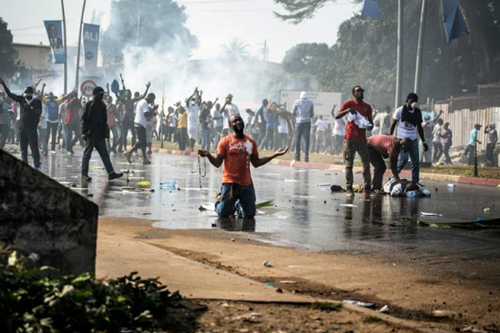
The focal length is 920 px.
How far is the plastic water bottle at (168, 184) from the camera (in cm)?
1703.9
